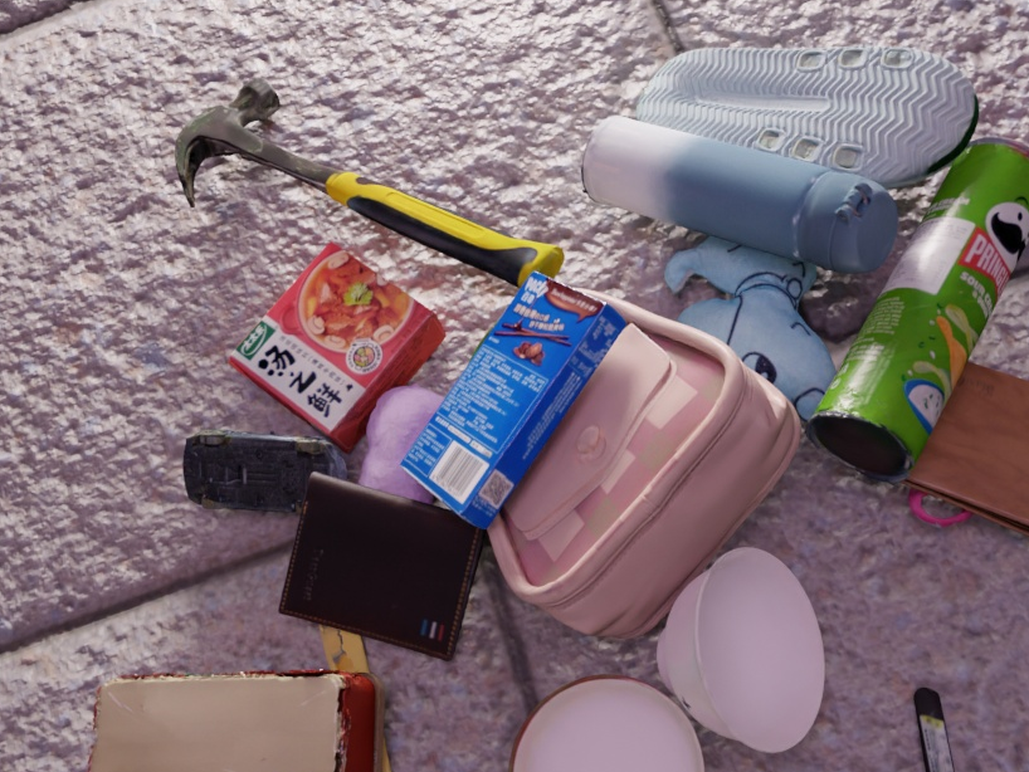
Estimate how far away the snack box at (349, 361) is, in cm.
82.4
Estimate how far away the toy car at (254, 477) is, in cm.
79.4
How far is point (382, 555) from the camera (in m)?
0.74
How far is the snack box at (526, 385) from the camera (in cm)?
73.0
